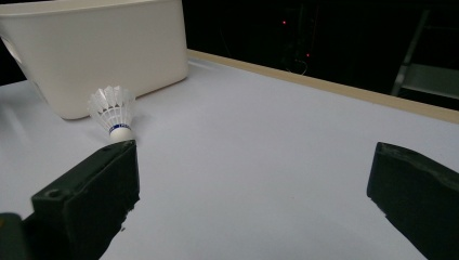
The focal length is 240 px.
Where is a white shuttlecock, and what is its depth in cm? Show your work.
Position in the image: (110, 103)
Opposite edges: (90, 114), (132, 114)
Size in pixels = 132 - 90 = 42 px
True size: about 5.5 cm
Depth = focal length * true size / size in pixels = 240 * 5.5 / 42 = 31.4 cm
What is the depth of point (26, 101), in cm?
43.6
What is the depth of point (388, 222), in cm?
19.2
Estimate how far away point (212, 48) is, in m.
1.45
